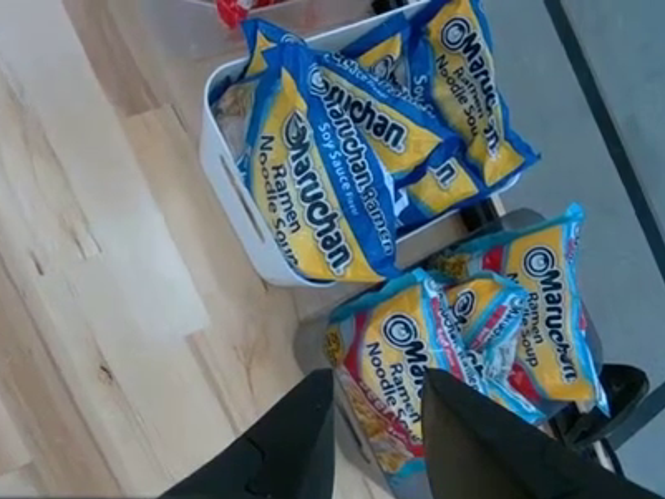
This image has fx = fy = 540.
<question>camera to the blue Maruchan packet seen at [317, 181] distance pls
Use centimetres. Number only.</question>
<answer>27.3</answer>
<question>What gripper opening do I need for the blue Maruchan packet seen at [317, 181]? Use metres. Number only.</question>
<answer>0.065</answer>
